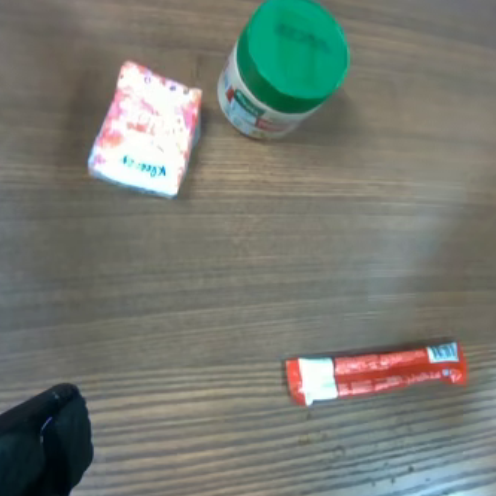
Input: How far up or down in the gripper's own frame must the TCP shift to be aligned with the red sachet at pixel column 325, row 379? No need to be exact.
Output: Move 17 centimetres down.
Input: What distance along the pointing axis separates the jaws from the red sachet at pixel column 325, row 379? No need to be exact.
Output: That'd be 20 centimetres.
